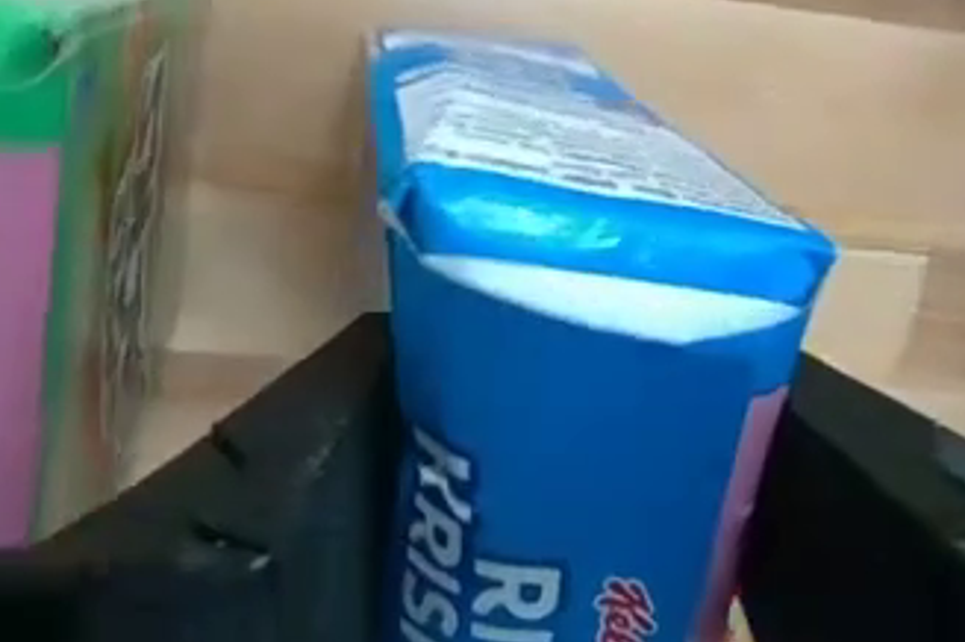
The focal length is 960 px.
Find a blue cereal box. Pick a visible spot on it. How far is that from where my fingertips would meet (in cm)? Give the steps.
Where the fingertips would meet: pixel (553, 346), depth ≈ 10.9 cm
Blue cereal box: pixel (601, 272), depth ≈ 7.5 cm
Ahead = object depth - fingertip depth = 7.5 - 10.9 = -3.4 cm
Right of the fingertips ≈ 0.1 cm
Down from the fingertips ≈ -1.2 cm
Straight-line distance = √(ahead² + right² + down²) = √((-3.4)² + 0.1² + (-1.2)²) = 3.6 cm
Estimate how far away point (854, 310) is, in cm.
22.9
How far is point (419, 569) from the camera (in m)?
0.081
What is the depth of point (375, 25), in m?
0.192
